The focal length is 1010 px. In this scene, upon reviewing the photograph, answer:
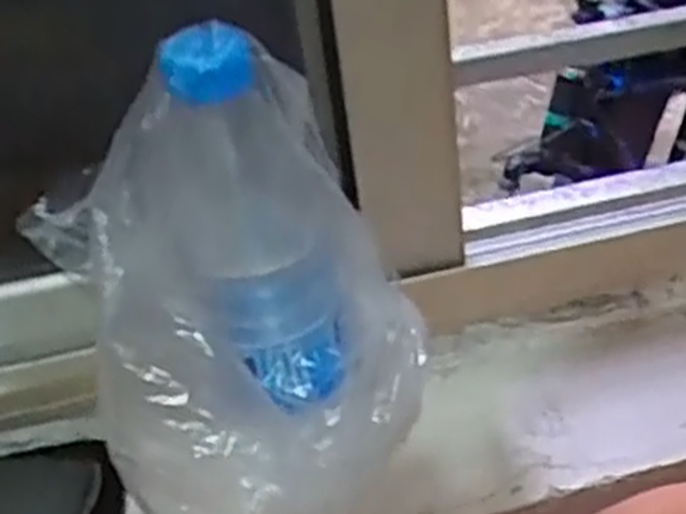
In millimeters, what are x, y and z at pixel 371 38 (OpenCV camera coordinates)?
(15, -114, 533)

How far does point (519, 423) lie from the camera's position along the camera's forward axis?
1.634 ft

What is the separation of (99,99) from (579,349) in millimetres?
388

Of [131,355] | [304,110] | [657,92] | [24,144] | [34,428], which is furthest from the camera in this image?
[657,92]

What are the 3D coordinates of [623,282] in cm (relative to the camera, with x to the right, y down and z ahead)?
(14.9, 1.3, 52.5)

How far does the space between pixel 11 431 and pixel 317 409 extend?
17.7 centimetres

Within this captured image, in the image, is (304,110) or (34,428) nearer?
(304,110)

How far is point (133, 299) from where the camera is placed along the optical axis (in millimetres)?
364

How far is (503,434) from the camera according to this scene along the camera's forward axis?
0.494 m

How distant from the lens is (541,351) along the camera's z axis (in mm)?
537

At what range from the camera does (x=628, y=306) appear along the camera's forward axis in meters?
0.532

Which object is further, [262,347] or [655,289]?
[655,289]

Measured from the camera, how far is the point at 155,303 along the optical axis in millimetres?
368

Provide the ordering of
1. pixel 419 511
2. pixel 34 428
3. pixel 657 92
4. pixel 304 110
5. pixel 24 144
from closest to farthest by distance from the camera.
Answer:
pixel 304 110 → pixel 419 511 → pixel 34 428 → pixel 24 144 → pixel 657 92

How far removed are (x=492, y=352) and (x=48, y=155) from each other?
1.295 ft

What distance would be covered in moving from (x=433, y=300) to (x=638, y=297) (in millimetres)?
115

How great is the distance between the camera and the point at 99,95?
727mm

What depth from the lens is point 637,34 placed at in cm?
62.9

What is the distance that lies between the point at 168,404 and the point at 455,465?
0.570 feet

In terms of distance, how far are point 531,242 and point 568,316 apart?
49mm

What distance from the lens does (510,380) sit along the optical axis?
52.8 cm

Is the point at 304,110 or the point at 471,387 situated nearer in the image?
the point at 304,110

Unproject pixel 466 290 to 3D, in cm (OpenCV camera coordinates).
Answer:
(6.3, 1.7, 51.0)
